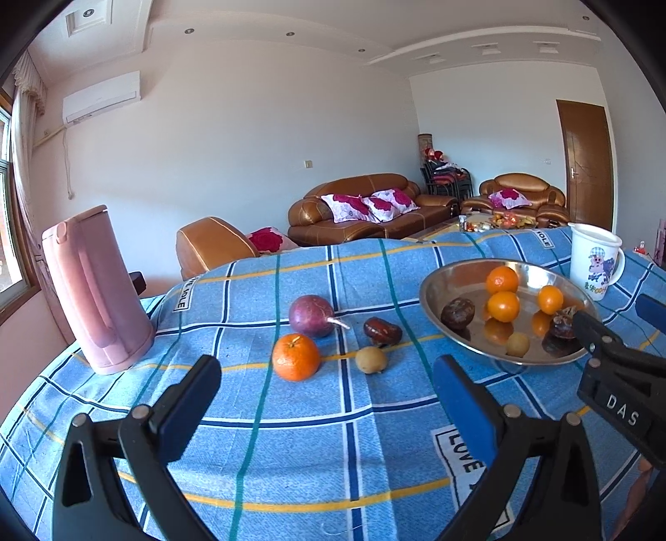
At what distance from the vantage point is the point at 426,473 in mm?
121

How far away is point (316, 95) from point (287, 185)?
4.244 ft

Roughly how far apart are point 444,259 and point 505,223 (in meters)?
1.767

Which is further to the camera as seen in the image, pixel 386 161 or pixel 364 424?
pixel 386 161

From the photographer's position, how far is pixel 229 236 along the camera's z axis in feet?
4.084

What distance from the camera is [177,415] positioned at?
65 millimetres

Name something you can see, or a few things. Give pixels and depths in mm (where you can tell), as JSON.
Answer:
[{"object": "small yellow-green fruit", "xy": [371, 360], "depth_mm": 223}, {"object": "steel plate", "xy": [437, 306]}, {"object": "blue checked cloth", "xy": [291, 457], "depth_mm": 154}, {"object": "pink kettle", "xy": [96, 291]}]

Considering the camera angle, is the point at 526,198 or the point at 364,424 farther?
the point at 526,198

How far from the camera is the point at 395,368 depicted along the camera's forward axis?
0.226 metres

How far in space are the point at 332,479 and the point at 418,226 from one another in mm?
2698

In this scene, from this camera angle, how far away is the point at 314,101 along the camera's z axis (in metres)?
2.531

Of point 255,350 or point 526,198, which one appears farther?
point 526,198

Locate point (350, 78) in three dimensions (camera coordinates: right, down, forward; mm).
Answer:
(354, -2912, 2726)

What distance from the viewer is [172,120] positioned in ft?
5.598

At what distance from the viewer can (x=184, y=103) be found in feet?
5.618

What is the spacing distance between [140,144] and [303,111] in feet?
6.048

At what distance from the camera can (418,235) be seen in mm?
1723

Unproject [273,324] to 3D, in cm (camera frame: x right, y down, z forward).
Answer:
(-6.9, 5.3, 33.0)
